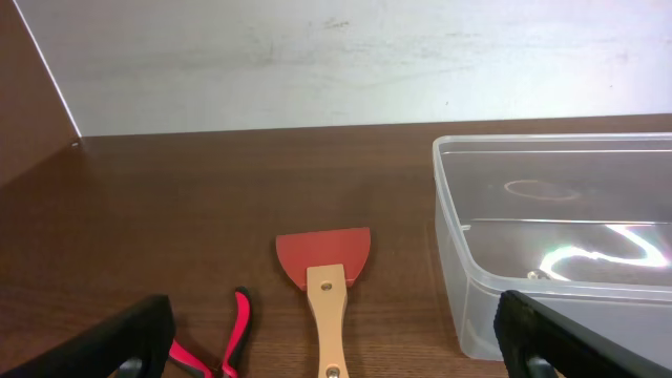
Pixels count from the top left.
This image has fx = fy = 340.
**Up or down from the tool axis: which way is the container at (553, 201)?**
Down

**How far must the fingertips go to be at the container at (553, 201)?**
33.2cm

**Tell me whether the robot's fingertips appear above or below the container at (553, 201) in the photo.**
Below

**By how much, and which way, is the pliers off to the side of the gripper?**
Left by 11.4cm

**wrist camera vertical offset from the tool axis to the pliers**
Down by 15.1cm

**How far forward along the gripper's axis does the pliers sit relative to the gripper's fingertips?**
10.0cm

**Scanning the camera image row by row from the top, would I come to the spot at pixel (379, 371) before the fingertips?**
No

